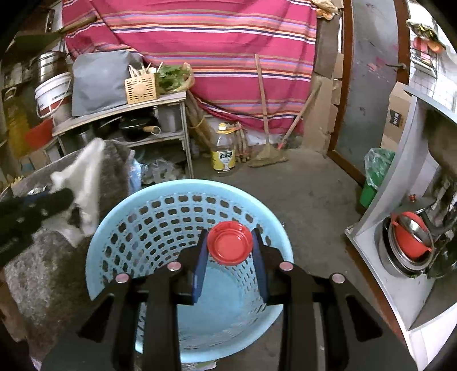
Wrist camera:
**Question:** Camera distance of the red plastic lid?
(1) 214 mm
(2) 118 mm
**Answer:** 2

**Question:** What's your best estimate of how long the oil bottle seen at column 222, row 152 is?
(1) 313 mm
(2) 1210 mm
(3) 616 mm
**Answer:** 1

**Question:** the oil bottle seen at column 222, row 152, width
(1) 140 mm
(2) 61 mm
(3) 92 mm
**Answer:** 1

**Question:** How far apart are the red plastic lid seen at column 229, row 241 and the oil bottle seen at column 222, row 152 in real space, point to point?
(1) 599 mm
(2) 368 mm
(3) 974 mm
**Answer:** 3

